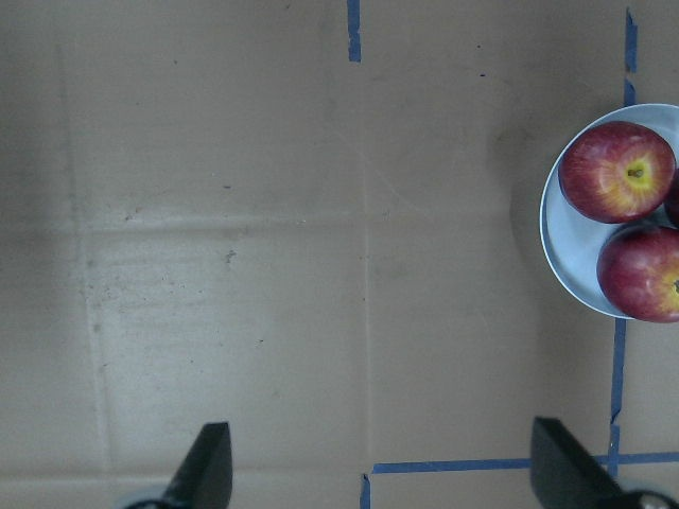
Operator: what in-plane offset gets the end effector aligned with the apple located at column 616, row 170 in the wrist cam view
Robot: Right by 189mm; up by 100mm.
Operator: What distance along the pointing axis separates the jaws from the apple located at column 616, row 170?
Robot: 215mm.
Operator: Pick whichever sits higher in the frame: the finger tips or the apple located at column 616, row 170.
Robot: The apple located at column 616, row 170.
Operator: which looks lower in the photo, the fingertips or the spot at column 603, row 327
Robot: The fingertips.
